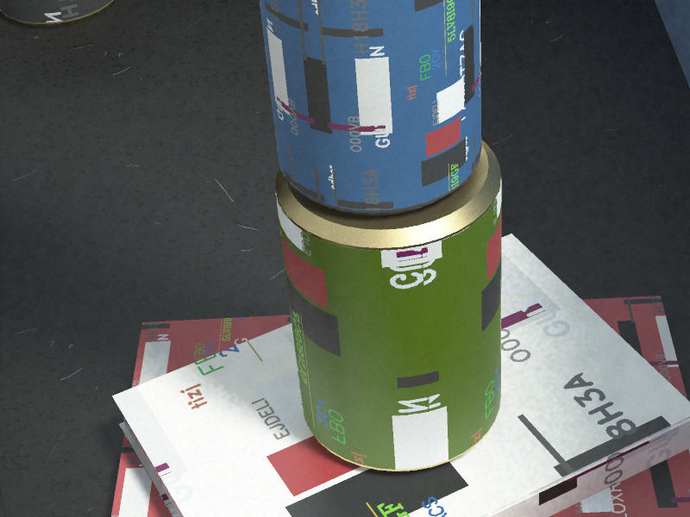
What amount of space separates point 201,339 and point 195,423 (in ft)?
0.220

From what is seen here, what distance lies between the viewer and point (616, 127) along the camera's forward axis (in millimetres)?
712

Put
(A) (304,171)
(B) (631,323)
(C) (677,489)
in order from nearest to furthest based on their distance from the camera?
(A) (304,171) → (C) (677,489) → (B) (631,323)

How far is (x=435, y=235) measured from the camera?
17.47 inches

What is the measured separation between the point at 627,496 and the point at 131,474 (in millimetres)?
184

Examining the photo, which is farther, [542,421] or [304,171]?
[542,421]

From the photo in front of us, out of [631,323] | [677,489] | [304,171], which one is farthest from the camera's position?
[631,323]

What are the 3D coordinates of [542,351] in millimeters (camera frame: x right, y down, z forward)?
(77, 36, 555)

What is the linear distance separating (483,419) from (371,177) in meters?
0.119

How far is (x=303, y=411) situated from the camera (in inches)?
20.89

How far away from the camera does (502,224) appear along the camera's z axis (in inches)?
25.94

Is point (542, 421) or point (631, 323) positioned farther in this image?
point (631, 323)

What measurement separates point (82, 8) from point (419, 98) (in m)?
0.449

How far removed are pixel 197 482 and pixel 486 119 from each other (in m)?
0.287

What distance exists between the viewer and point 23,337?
0.621 meters

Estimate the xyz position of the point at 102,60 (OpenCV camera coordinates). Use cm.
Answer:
(-13.4, -11.0, 79.5)

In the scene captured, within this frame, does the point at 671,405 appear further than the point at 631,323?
No

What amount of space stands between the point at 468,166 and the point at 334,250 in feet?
0.163

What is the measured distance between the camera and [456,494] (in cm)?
50.2

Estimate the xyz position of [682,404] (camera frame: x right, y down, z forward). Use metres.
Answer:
(0.124, 0.054, 0.528)

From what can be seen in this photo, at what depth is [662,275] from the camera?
624 mm

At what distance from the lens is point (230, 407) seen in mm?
542

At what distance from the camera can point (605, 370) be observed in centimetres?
54.4
